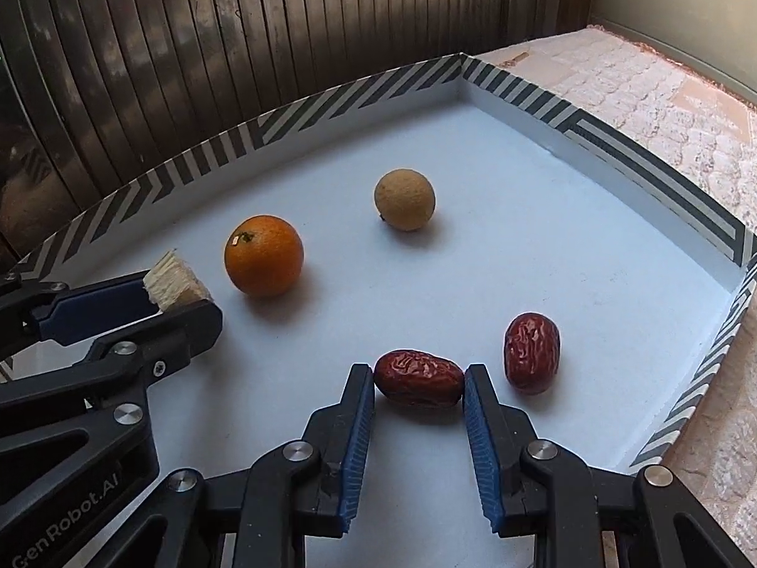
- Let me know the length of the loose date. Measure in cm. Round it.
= 3
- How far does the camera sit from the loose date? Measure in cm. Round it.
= 12
